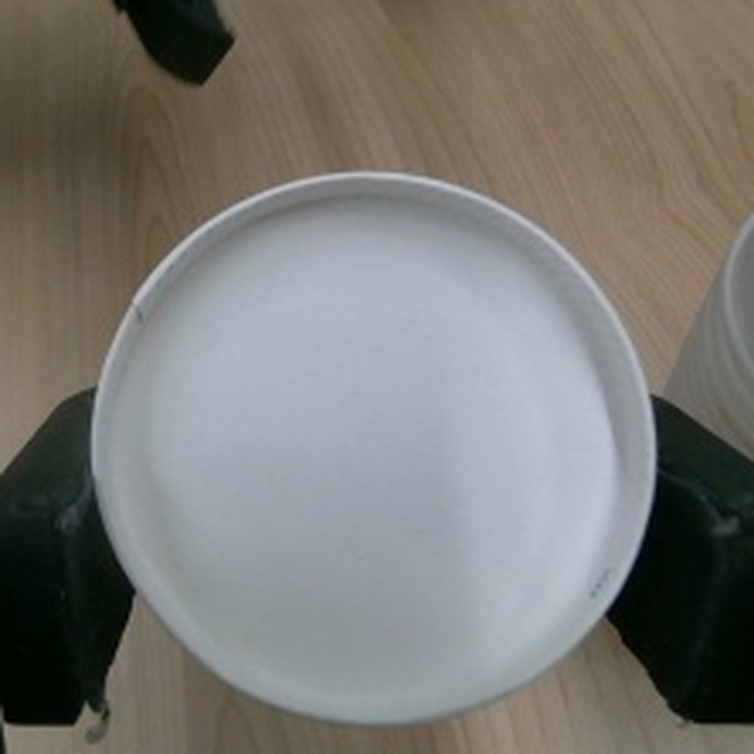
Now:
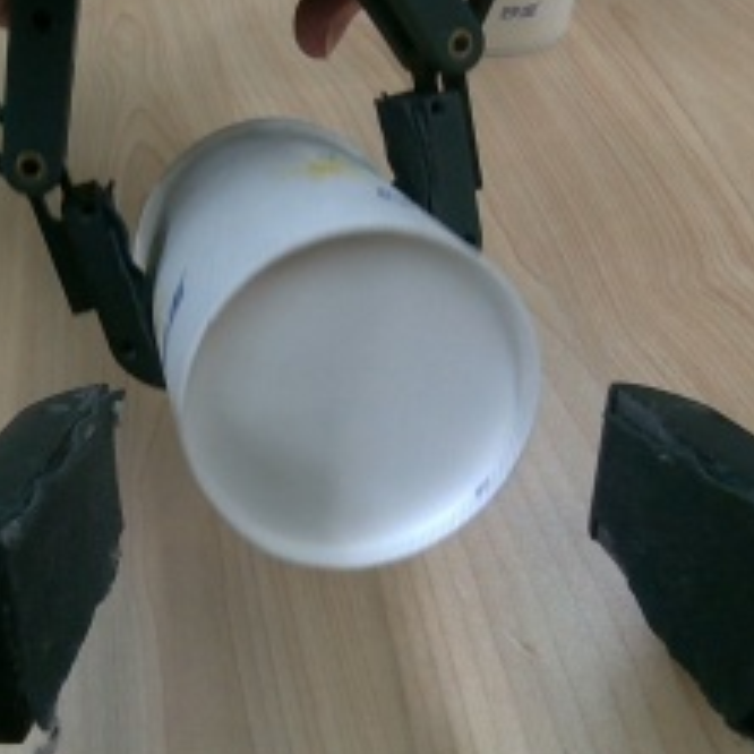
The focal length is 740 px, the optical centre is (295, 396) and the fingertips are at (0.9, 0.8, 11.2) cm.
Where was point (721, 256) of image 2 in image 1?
[680, 183]
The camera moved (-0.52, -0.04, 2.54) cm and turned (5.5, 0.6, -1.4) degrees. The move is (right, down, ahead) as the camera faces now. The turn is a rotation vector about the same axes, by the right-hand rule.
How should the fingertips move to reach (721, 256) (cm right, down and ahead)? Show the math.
In image 1: (680, 183)
Lens distortion: small
With the camera's turn undone = (680, 183) rotated by (-5.5, -0.6, 1.4) degrees = (666, 268)
Parallax in x = 666 − 721 = -55 px
Pixels from centre = 666 − 295 = 371 px
Depth = (focal length × move right − pixels from centre × move ahead) ÷ parallax = (740 × (-0.52) − 371 × 2.54) ÷ (-55) = (-384.8 − 942.34) ÷ (-55) = -1327.14 ÷ (-55) = 24.1 cm
Right of the camera ≈ 14.0 cm
Down from the camera ≈ -4.6 cm
From the fingertips = (right, down, depth) − fingertips = (14.0, -4.6, 24.1) − (0.9, 0.8, 11.2) = (13.1, -5.4, 12.9) cm
Between the fingers? no
